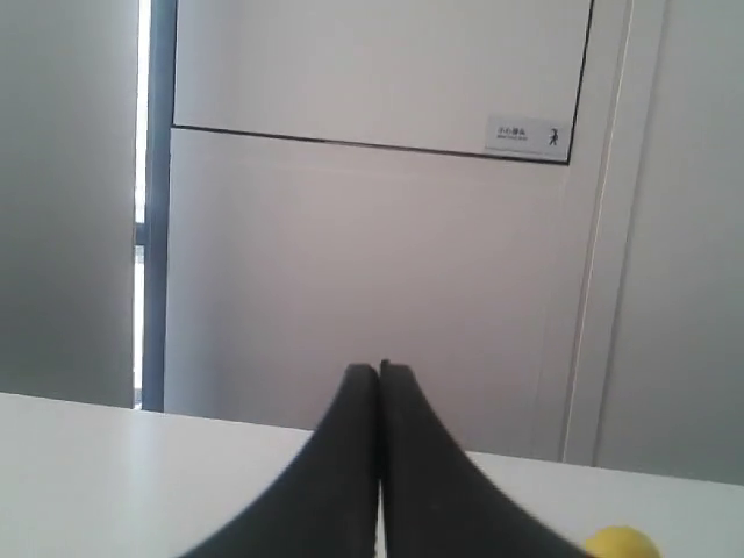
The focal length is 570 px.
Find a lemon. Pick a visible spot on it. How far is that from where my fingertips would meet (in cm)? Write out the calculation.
Where the fingertips would meet: pixel (379, 405), depth ~ 12.0 cm
Lemon: pixel (619, 542), depth ~ 47.5 cm
Forward = object depth - fingertip depth = 47.5 - 12.0 = 35.5 cm
Right of the fingertips ~ 20.2 cm
Down from the fingertips ~ 20.6 cm
Distance = sqrt(forward**2 + right**2 + down**2) = sqrt(35.5**2 + 20.2**2 + 20.6**2) = 45.7 cm
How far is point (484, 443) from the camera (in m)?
1.018
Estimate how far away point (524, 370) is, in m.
0.988
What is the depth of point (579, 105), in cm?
91.2
